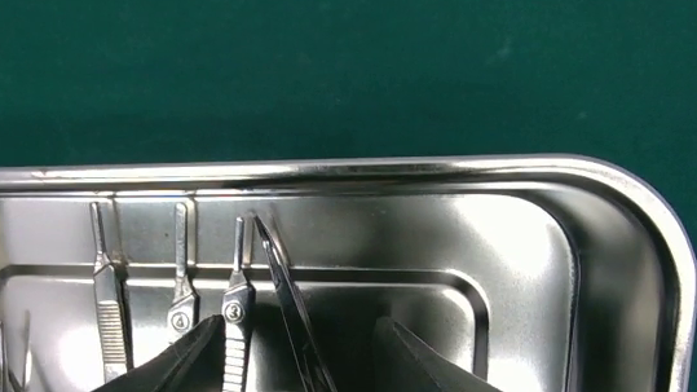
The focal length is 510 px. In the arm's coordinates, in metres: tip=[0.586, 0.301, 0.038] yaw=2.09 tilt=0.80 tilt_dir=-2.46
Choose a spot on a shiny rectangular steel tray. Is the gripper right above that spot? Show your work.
Shiny rectangular steel tray: at (542, 269)
Spot straight below the gripper: (305, 322)
Gap right in the picture ≈ 0.070 m
Gap up in the picture ≈ 0.018 m
Picture right, in the arm's axes = (cos(yaw), sin(yaw)) = (cos(2.09), sin(2.09)) = (-0.496, 0.868)
Picture up, in the arm's axes = (-sin(yaw), cos(yaw)) = (-0.868, -0.496)
Move = gap right * picture right + gap up * picture up = 0.070 * (-0.496, 0.868) + 0.018 * (-0.868, -0.496) = (-0.050, 0.052) m
New position = tip + move = (0.586, 0.301) + (-0.050, 0.052) = (0.536, 0.353) m
Distance to move = sqrt((-0.050)^2 + 0.052^2) = 0.072 m
Lined up (within 0.02 m)? 0.072 >= 0.02, so no
